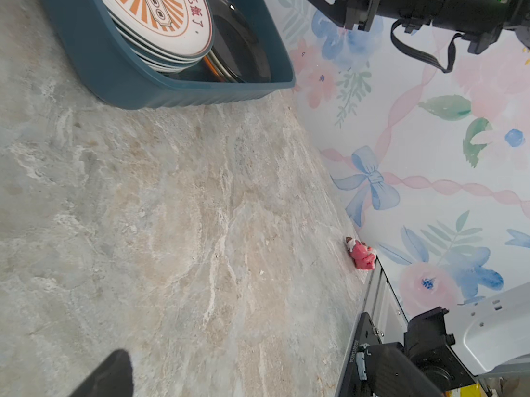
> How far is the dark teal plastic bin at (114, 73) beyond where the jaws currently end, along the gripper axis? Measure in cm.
19.2
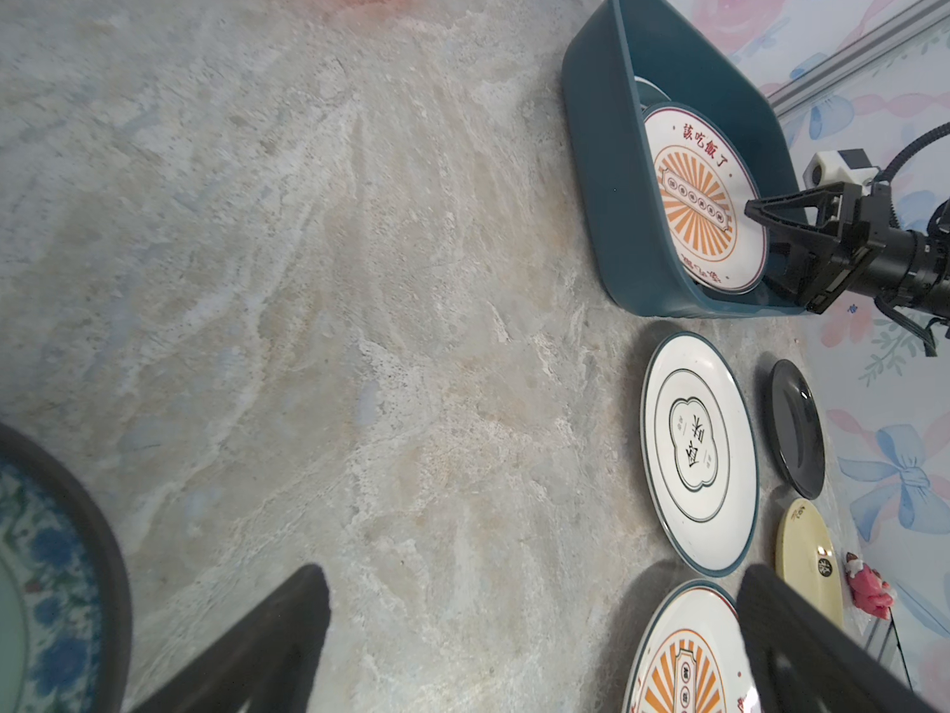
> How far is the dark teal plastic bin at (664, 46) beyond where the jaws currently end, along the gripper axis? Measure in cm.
39.3
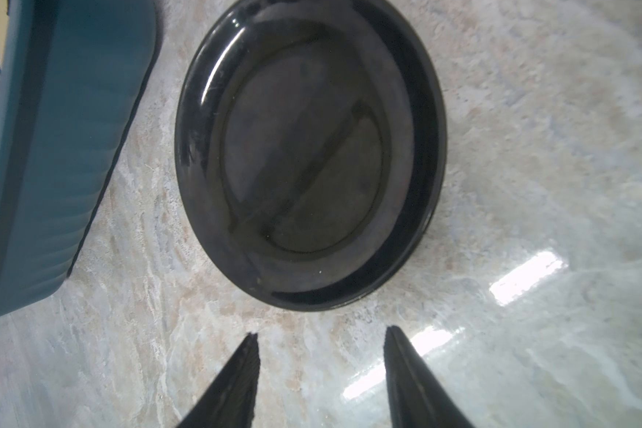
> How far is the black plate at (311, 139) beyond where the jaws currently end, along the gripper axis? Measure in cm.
7.2
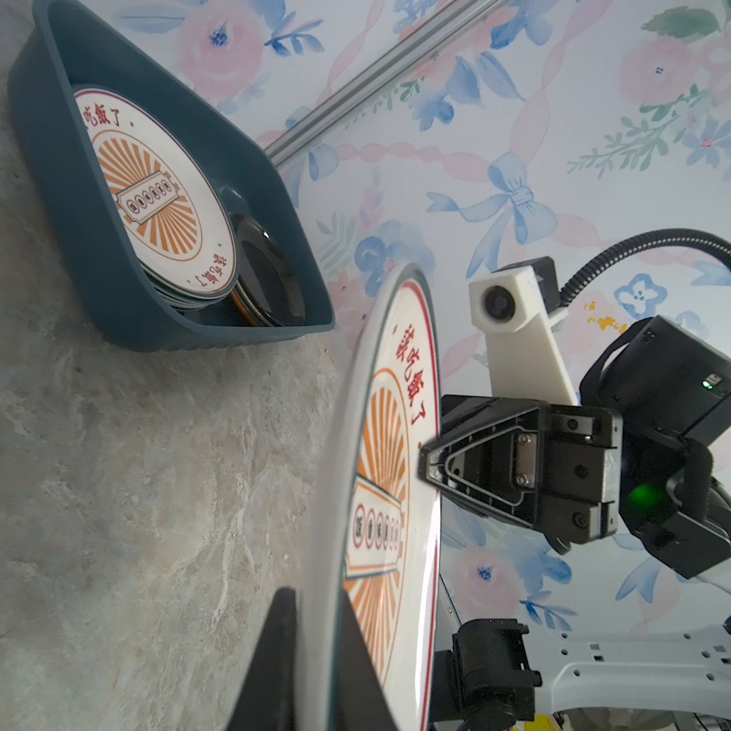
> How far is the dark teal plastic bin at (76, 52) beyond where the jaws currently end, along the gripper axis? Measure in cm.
32.0
